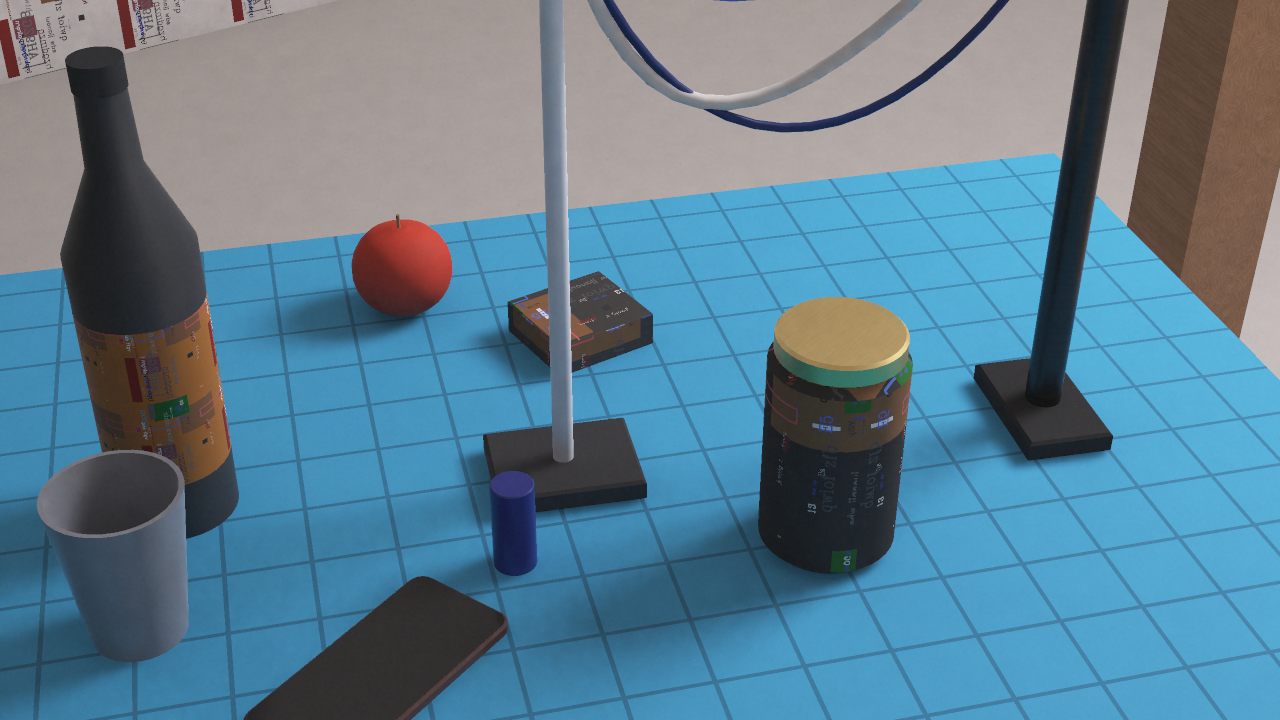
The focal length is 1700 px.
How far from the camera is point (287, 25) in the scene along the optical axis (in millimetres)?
4111

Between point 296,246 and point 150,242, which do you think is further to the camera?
point 296,246

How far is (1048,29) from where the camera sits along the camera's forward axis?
410.7 cm

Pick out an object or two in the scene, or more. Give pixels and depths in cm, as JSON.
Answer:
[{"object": "cylinder", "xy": [513, 523], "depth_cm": 99.1}, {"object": "jar", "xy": [834, 433], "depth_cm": 95.3}]

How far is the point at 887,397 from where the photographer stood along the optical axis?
0.947 metres

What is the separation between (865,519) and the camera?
0.991 meters

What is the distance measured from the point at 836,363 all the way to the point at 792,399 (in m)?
0.035

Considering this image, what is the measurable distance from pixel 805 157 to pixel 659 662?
2672 millimetres

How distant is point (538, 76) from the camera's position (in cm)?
387.0

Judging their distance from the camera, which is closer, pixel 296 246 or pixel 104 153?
pixel 104 153

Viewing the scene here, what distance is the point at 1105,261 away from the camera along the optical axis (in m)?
1.326

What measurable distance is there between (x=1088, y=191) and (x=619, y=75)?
9.513 ft

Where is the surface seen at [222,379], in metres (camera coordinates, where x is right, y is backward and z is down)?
(-0.291, -1.186, 0.014)

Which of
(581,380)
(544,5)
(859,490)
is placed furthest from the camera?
(581,380)

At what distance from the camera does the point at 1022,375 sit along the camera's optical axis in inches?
45.94

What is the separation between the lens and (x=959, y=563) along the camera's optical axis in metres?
1.026

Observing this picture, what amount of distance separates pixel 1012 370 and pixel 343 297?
1.618 feet

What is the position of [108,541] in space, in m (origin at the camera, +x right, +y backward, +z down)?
(-0.278, -0.891, 0.095)
